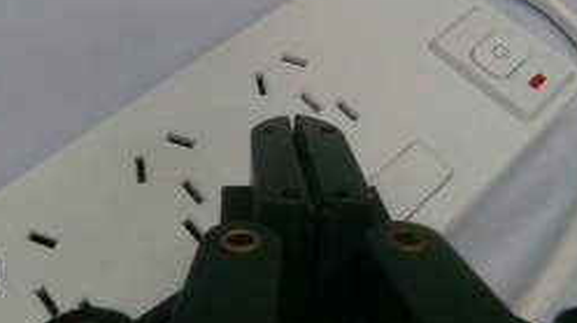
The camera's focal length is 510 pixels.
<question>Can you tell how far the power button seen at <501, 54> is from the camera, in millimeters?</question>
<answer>Roughly 158 mm.</answer>
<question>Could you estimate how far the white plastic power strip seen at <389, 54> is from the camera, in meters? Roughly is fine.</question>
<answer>Roughly 0.16 m.</answer>
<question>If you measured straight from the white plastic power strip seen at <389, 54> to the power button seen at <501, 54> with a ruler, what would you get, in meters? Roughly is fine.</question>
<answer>Roughly 0.03 m.</answer>
